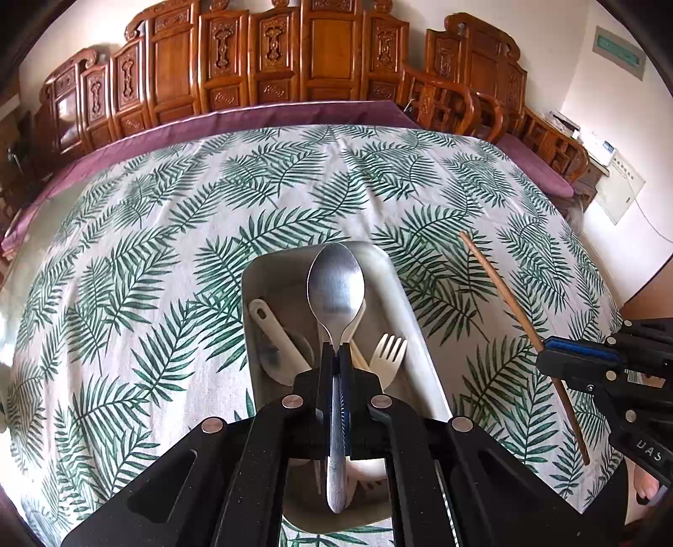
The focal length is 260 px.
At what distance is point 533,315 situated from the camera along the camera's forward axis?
0.26 m

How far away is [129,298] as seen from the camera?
22.6 centimetres

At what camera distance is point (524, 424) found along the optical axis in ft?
0.60

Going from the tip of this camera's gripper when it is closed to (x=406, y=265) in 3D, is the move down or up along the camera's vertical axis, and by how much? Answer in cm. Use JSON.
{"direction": "up", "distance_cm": 5.9}

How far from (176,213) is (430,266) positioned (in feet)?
1.13

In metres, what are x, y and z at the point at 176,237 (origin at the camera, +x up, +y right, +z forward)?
(0.063, -0.204, 0.281)

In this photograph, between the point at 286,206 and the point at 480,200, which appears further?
the point at 480,200

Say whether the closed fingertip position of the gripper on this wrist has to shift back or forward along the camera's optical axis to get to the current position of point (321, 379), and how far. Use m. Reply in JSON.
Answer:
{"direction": "back", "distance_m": 0.034}

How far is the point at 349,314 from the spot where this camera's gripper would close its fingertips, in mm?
21

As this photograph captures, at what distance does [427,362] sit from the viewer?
0.547ft

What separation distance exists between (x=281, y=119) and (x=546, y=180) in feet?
3.52

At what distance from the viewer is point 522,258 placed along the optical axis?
0.31 metres

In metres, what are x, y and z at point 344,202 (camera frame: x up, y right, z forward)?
(0.113, 0.011, 0.335)

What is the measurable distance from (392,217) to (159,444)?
0.36 metres

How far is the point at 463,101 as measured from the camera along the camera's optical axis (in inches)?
23.69

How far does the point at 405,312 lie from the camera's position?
7.61 inches

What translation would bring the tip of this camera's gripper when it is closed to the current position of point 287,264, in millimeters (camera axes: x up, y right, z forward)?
(54, -41, 90)

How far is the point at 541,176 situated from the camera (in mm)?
744

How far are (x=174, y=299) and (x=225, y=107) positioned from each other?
3.490ft

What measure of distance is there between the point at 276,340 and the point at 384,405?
5.34 inches

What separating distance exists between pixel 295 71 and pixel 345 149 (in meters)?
0.79

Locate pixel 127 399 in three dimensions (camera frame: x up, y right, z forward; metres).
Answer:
(-0.108, -0.199, 0.169)

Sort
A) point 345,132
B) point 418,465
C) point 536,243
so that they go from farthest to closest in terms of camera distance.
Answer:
point 345,132 → point 536,243 → point 418,465

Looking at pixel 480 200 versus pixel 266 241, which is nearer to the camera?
pixel 266 241

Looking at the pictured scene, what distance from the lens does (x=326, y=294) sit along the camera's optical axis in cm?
13.4

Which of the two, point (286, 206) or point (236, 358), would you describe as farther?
point (286, 206)

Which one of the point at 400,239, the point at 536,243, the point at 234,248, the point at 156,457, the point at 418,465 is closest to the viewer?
the point at 418,465
